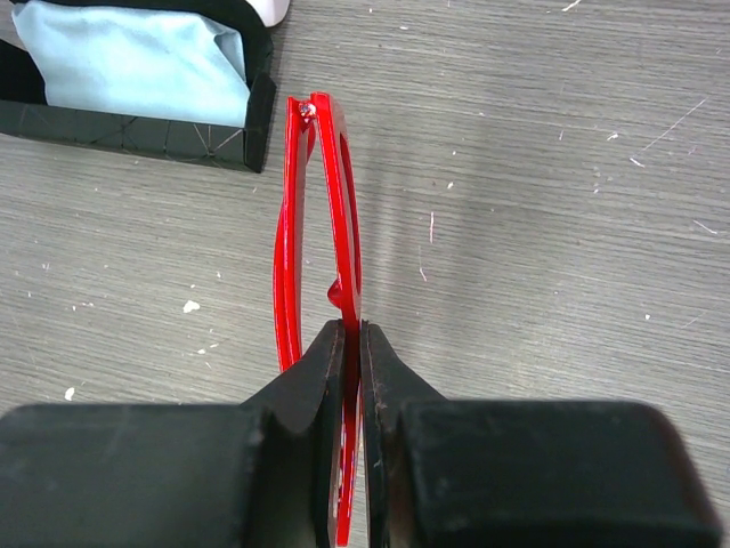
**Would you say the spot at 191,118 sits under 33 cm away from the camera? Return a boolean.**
true

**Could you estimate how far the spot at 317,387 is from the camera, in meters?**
0.090 m

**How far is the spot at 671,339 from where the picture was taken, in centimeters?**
23.1 cm

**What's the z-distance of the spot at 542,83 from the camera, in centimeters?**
23.5 cm

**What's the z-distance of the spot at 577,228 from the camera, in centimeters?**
23.6 cm

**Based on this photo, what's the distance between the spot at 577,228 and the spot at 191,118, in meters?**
0.227 m

